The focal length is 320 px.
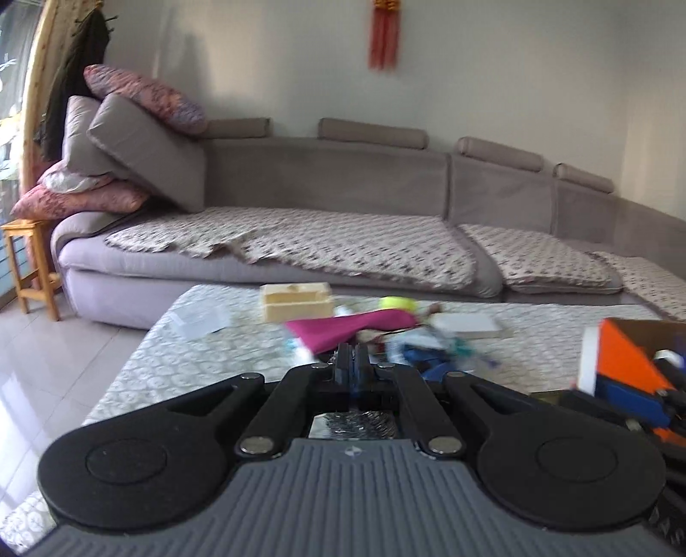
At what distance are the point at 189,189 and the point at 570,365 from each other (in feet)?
5.06

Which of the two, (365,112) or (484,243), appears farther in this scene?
(365,112)

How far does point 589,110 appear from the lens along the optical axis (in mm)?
1598

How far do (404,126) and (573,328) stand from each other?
4.729 ft

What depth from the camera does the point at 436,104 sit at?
158.5 centimetres

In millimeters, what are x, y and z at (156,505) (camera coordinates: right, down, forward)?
(-33, 39, 35)

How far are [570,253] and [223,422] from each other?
1.64m

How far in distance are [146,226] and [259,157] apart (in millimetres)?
726

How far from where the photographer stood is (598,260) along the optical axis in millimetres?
1322

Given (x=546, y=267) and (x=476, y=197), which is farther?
(x=476, y=197)

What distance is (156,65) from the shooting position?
1.32 m

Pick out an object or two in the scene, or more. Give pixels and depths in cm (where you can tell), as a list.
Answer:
- white flat box (465, 324): 51.1 cm
- magenta cloth (347, 328)
- orange cardboard box (630, 369)
- yellow-green cup (399, 304)
- patterned tablecloth (193, 369): 38.4 cm
- clear bag (197, 319)

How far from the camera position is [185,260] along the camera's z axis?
94.6 centimetres

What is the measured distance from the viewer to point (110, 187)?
1.00 metres

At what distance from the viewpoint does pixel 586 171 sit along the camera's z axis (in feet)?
5.84

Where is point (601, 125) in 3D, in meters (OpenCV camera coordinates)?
(1.827, -1.098, 1.641)

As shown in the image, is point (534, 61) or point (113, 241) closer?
point (113, 241)

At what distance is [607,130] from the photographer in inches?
65.23
